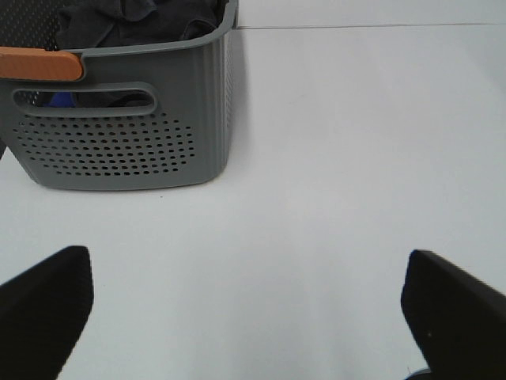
does the orange grip fall within 30 in of gripper tips
Yes.
how far do the fingers have to go forward to get to the grey perforated basket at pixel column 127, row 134
Answer in inches. No need to be exact. Tell me briefly.
Roughly 11 in ahead of the tips.
Before grasping the grey perforated basket, does the gripper need to go left?
Yes.
